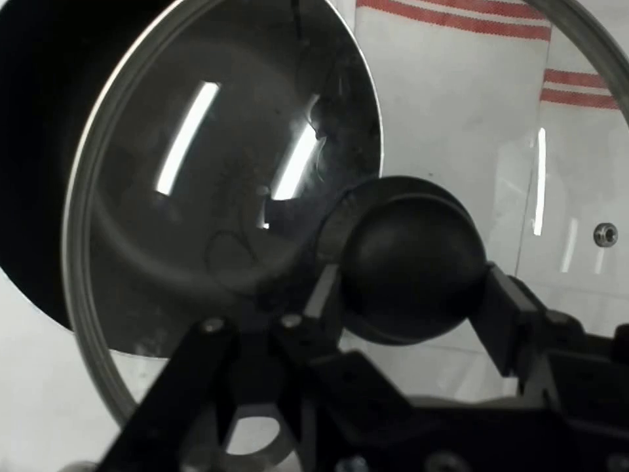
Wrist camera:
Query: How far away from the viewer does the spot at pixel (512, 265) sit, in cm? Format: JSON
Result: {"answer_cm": 38.1}
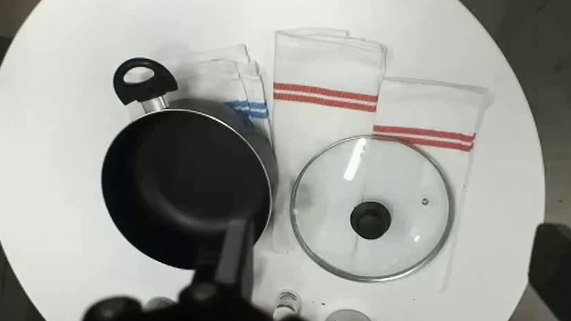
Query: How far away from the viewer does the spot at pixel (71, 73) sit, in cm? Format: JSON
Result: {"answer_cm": 79.2}
